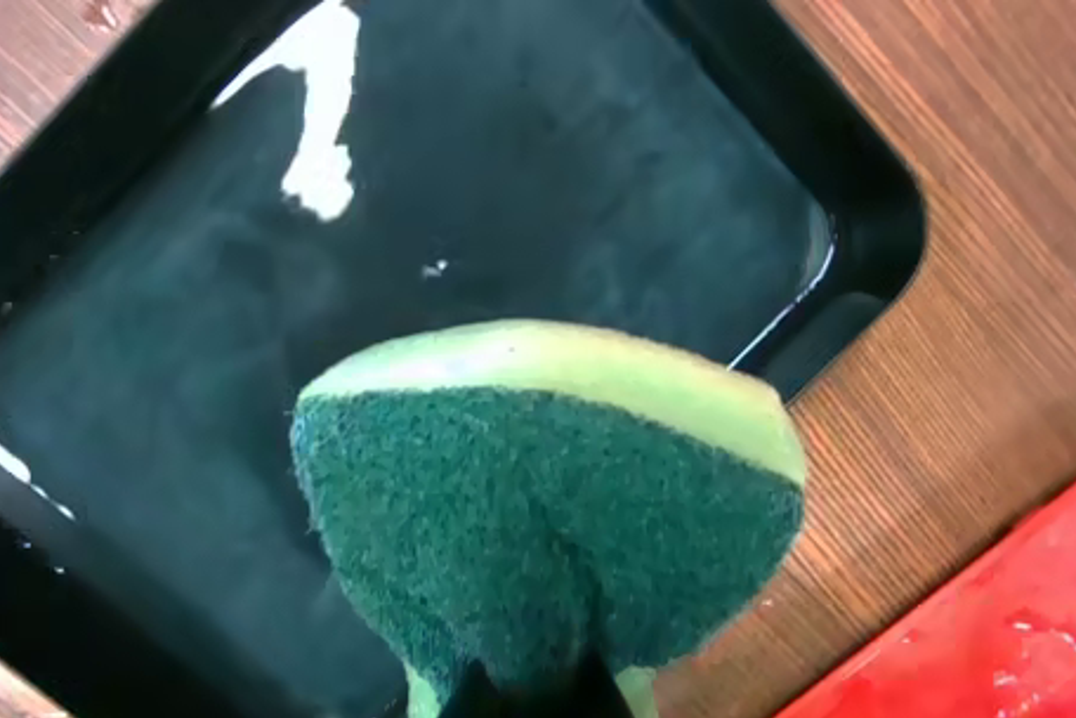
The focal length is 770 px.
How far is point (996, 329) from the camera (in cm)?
26.2
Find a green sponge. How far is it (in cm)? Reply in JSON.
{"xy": [553, 473], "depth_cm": 8.4}
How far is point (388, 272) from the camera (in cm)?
23.6
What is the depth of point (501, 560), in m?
0.09
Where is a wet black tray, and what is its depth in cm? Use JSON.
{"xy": [626, 173], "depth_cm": 23.8}
